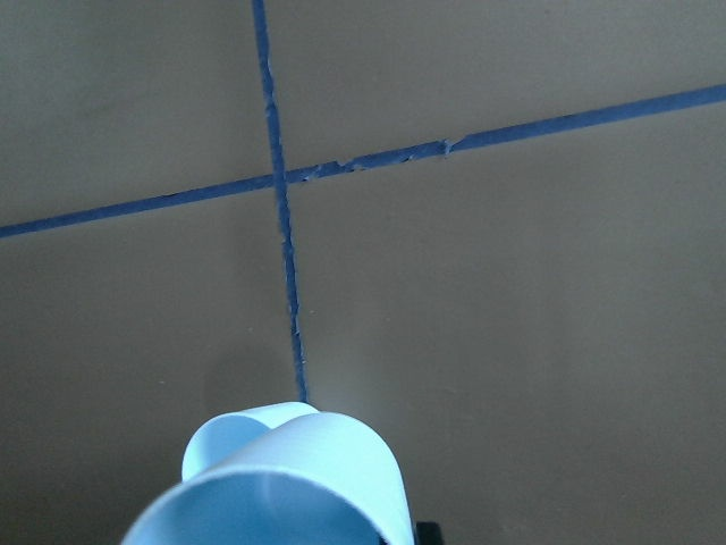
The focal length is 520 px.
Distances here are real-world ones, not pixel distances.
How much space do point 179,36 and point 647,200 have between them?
0.366m

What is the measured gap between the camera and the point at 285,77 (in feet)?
1.291

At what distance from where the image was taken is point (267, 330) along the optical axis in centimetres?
39.5

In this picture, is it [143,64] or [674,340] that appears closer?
[674,340]

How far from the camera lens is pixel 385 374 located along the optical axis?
0.369 m

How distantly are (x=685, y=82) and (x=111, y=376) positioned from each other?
1.534 ft

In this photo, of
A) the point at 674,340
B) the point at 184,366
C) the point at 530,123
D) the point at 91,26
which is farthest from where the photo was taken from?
the point at 91,26

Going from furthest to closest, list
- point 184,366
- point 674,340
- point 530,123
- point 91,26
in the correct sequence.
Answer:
point 91,26, point 184,366, point 530,123, point 674,340

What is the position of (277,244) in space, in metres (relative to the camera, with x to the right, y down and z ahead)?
(-0.065, -0.020, 0.394)

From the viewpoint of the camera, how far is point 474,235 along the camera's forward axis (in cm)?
35.2

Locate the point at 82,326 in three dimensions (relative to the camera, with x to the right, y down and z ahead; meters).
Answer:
(-0.239, 0.047, 0.444)

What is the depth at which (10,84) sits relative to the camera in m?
0.471

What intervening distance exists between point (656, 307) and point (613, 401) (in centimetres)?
6.4

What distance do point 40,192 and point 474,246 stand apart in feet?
1.242

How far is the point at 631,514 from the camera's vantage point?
322 mm

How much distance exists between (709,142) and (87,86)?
0.469 meters

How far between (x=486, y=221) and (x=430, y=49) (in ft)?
0.415

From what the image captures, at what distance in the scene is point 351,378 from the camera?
1.232 feet

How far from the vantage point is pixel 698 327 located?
1.032 feet

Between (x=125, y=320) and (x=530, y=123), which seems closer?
(x=530, y=123)

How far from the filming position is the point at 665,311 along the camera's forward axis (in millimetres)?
320

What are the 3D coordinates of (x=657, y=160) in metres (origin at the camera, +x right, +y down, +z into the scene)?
(0.180, -0.068, 0.323)

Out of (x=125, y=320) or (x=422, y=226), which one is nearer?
(x=422, y=226)
